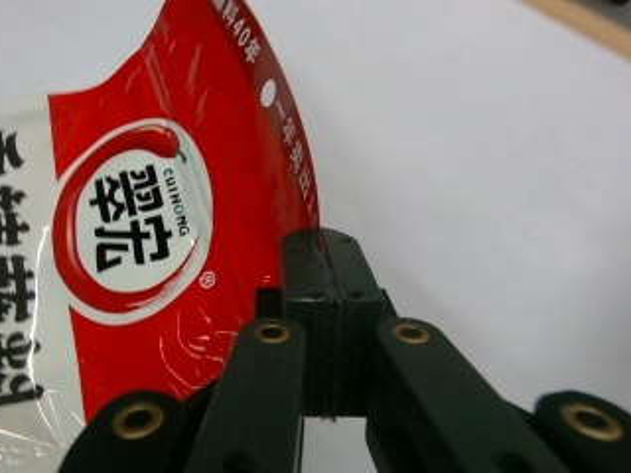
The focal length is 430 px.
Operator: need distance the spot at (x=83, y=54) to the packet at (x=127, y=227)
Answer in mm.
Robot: 101 mm.
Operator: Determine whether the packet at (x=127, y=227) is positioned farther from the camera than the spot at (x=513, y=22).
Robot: No.
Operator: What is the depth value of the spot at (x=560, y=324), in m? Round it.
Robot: 0.17 m.
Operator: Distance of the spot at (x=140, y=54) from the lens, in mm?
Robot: 185 mm.
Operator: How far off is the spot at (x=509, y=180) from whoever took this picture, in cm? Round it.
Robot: 21 cm.
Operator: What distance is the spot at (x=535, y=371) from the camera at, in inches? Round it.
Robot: 6 in.
